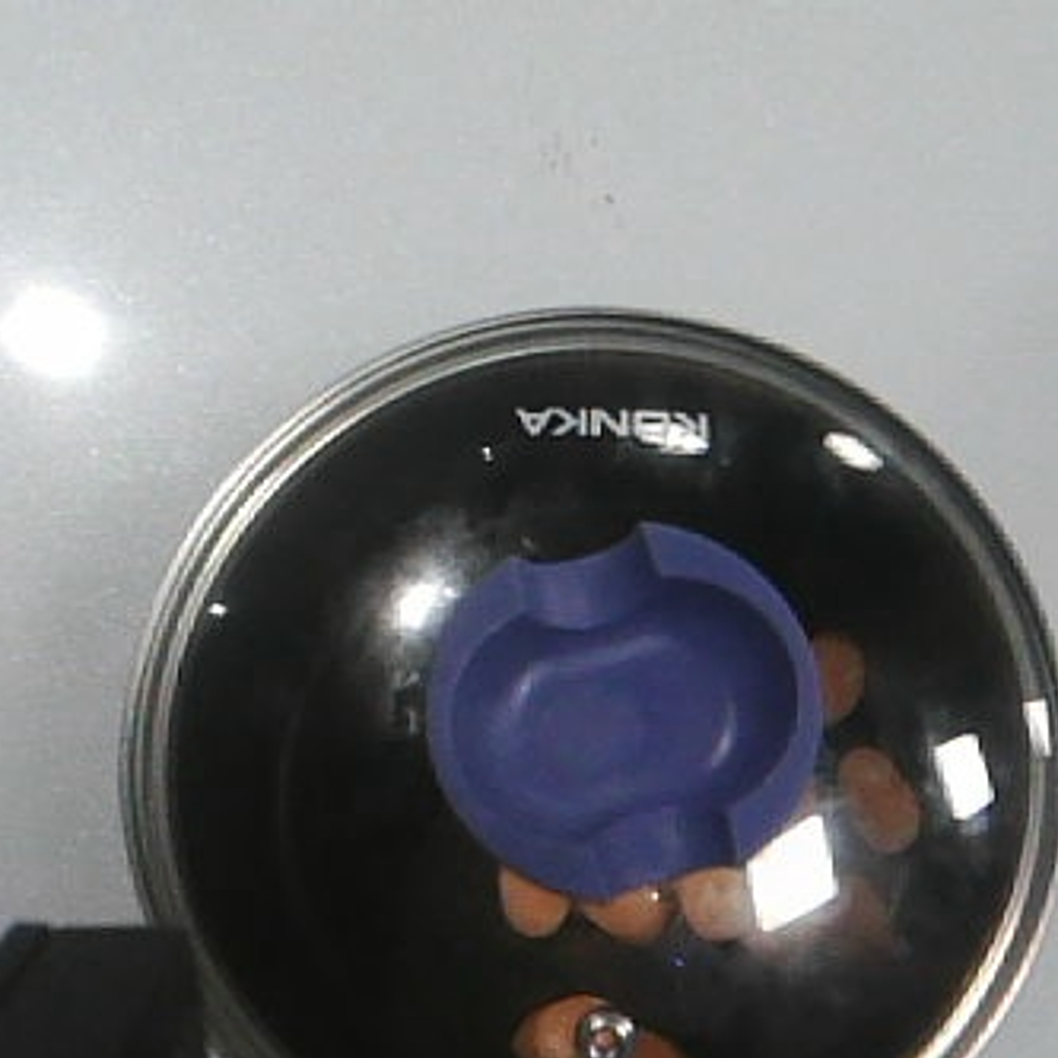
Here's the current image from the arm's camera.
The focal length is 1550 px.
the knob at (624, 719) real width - 6.0 cm
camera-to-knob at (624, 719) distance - 24.5 cm
